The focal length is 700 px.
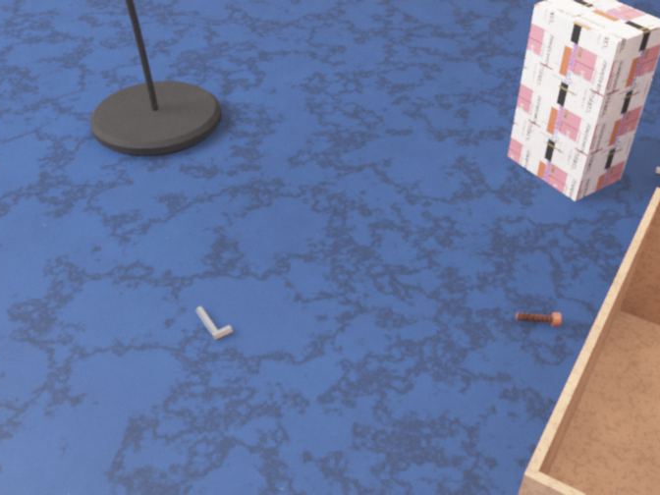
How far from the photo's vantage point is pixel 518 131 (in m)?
0.698

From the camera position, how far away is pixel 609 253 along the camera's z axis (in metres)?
0.609

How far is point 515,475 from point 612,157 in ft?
1.140

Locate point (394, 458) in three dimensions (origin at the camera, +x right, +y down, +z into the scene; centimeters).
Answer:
(4.3, 13.9, 46.1)

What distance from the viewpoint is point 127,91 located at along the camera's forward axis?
2.634ft

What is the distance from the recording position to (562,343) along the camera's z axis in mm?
533

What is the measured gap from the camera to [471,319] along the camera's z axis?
0.553 meters

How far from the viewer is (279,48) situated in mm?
923

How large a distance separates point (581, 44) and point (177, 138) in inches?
15.87

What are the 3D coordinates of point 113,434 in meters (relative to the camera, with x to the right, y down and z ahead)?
(-0.147, 0.127, 0.480)

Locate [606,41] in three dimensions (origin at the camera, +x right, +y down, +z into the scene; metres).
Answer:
(0.228, -0.169, 0.568)

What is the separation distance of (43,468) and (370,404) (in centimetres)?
22.0

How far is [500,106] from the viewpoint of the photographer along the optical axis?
80.4cm

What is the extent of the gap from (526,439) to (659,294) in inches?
6.32

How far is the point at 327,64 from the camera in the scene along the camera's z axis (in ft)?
2.914

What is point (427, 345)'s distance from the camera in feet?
1.752

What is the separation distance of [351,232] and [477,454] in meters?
0.245
